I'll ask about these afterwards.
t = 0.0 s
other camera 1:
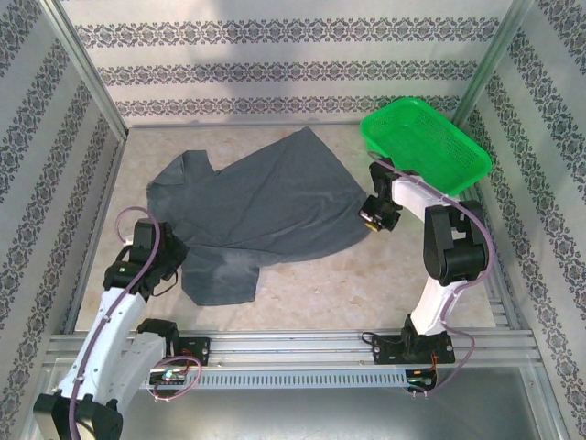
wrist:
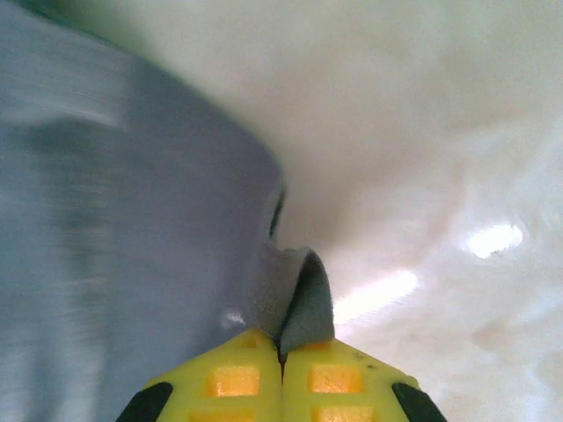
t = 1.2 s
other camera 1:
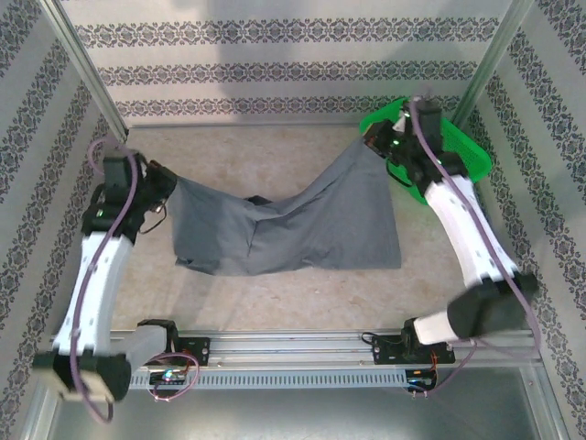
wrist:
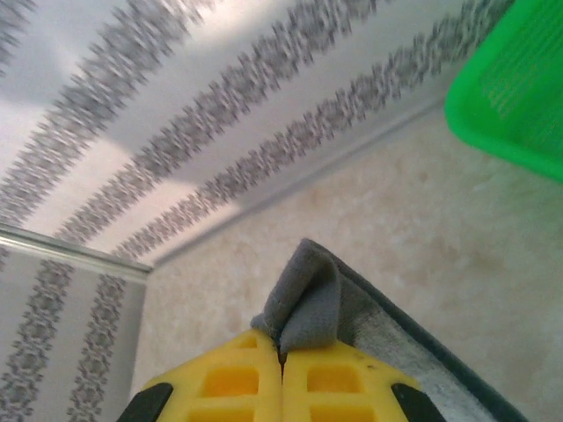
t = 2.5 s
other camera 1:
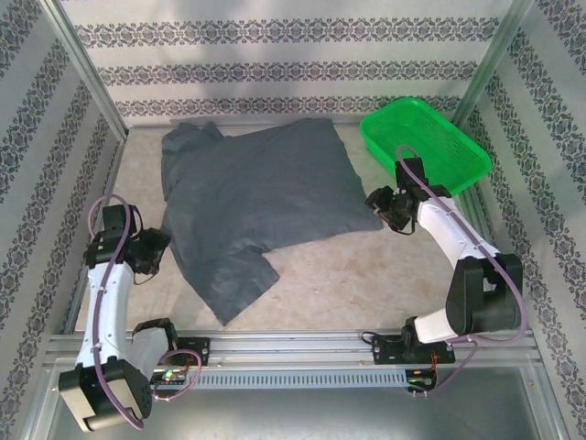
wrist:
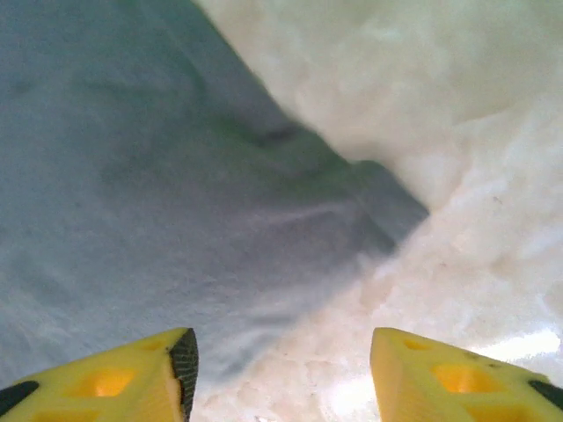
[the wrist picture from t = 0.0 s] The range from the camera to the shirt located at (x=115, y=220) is 4.5 inches.
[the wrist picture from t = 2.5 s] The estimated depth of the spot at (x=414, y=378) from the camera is 2.5 inches.
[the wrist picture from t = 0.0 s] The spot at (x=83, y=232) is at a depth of 4.6 inches.
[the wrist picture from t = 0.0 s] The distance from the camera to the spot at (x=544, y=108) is 3.5 inches.
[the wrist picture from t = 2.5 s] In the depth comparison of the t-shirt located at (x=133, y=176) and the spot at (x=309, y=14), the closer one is the spot at (x=309, y=14).
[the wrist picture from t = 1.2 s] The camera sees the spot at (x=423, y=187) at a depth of 18.2 inches.
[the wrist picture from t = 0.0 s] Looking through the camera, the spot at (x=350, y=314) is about 4.7 inches away.
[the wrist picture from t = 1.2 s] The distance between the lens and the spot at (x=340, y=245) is 20.5 inches.
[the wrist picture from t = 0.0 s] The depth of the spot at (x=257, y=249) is 4.4 inches.
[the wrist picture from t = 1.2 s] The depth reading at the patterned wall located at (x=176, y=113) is 20.2 inches.
